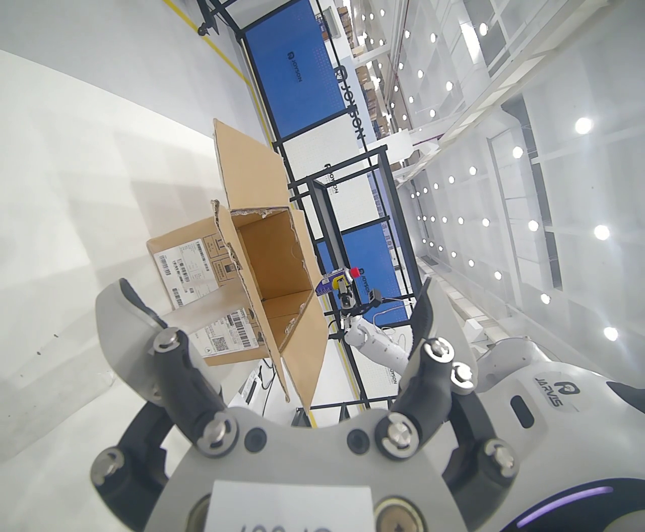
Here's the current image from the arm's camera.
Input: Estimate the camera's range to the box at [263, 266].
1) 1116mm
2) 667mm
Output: 2
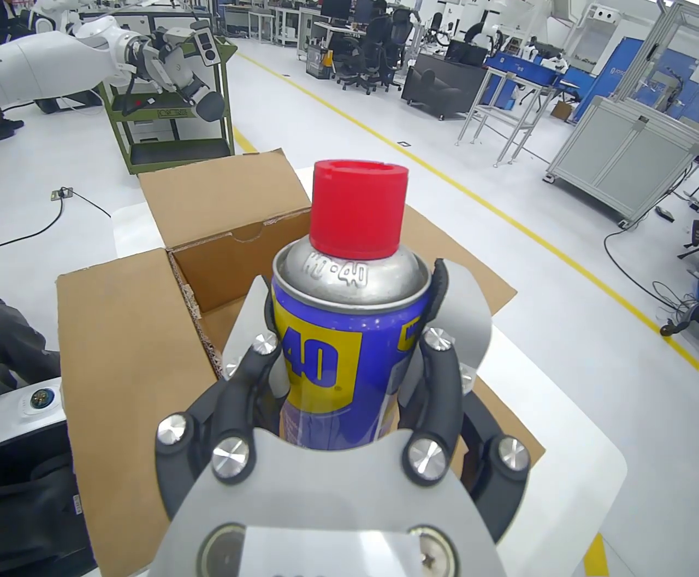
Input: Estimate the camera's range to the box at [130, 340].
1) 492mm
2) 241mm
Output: 2
